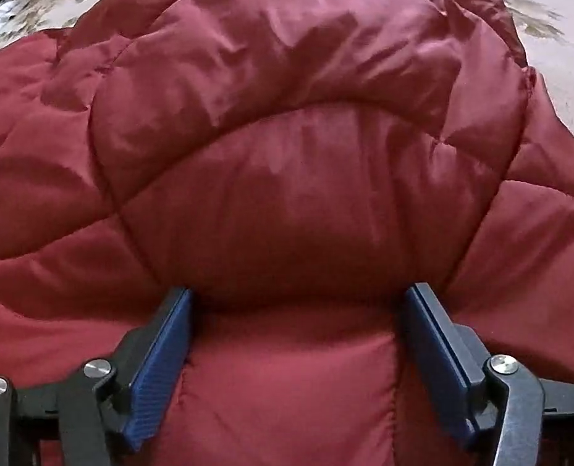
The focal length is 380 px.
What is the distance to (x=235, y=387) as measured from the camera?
0.105 m

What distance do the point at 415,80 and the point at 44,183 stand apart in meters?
0.151

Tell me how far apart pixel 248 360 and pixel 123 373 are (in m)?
0.043

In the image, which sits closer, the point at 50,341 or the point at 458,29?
the point at 50,341

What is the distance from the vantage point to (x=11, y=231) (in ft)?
0.431

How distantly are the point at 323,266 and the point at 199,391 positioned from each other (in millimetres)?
54

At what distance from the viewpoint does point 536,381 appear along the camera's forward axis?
0.067 m

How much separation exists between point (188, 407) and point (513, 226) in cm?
11.4

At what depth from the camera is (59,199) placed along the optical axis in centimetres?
13.0

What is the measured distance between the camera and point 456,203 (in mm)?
112

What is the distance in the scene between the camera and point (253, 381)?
10.6 cm

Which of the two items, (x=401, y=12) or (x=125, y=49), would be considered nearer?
(x=401, y=12)

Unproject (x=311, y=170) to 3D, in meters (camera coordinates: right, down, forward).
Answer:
(0.008, -0.020, 0.117)

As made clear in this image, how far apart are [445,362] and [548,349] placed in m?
0.042

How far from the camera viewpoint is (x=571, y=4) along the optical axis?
0.911 feet

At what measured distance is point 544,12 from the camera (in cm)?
27.5

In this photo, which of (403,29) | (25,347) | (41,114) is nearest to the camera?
(25,347)

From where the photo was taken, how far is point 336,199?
115 mm

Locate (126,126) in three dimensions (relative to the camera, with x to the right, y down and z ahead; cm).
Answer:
(-6.2, -3.9, 13.1)

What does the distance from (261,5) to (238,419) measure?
6.03 inches

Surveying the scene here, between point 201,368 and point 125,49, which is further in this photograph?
point 125,49

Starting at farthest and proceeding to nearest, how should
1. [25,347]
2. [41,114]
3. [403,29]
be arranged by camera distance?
[41,114] > [403,29] > [25,347]

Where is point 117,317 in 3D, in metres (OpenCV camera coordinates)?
(-0.060, 0.031, 0.124)
